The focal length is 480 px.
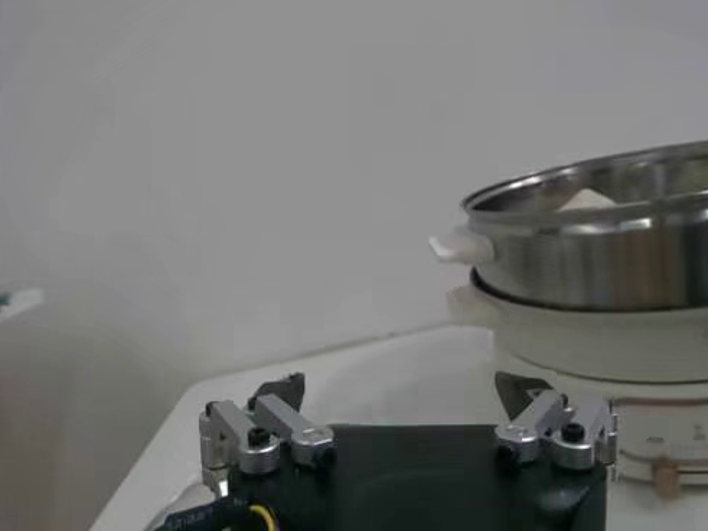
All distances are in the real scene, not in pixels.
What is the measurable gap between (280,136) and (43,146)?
32.6cm

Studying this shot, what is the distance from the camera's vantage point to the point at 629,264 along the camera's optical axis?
29.5 cm

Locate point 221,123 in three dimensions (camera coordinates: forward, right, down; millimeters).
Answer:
(671, -184, -198)

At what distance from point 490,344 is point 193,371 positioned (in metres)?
0.458

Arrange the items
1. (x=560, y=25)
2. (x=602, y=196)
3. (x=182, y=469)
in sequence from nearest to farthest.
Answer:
1. (x=602, y=196)
2. (x=182, y=469)
3. (x=560, y=25)

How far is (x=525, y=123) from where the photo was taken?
0.678 meters

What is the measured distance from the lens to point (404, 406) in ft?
1.775

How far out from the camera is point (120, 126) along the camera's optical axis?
2.192 ft

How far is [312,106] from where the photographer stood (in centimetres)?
66.7

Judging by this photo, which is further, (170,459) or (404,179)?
(404,179)

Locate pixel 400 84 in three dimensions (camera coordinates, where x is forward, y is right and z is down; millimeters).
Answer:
(663, 65, -253)

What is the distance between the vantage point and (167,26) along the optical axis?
640mm

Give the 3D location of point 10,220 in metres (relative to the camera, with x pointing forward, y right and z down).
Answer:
(0.695, -0.489, -0.065)

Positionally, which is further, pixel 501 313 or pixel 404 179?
pixel 404 179

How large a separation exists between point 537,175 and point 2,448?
89.7 cm

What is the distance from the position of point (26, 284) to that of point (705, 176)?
88.2cm

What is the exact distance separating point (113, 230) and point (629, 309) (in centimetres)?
66.9

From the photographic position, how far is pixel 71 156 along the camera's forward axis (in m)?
0.676

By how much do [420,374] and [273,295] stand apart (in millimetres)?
261

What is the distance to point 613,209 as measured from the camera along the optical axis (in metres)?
0.290

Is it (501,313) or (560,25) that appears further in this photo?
(560,25)

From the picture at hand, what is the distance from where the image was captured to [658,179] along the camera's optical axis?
481mm

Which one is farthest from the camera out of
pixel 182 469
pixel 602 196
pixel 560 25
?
pixel 560 25
